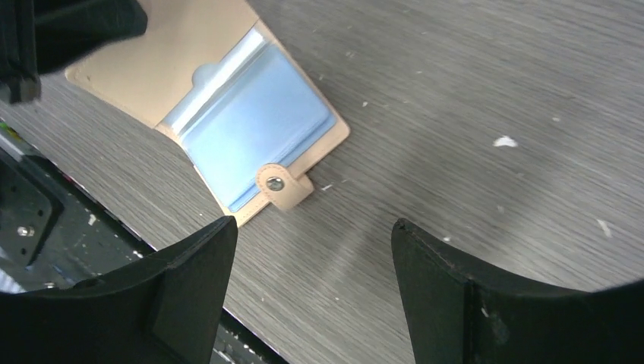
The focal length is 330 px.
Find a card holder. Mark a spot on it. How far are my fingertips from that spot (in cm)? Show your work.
Where the fingertips would meet: at (311, 226), depth ≈ 14.9 cm
Card holder: at (254, 123), depth ≈ 21.8 cm
Ahead = object depth - fingertip depth = 21.8 - 14.9 = 6.9 cm
Right of the fingertips ≈ -3.9 cm
Down from the fingertips ≈ -6.0 cm
Straight-line distance = sqrt(ahead^2 + right^2 + down^2) = sqrt(6.9^2 + (-3.9)^2 + (-6.0)^2) = 9.9 cm
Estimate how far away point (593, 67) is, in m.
0.169
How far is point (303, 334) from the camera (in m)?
0.218
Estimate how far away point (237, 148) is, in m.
0.221
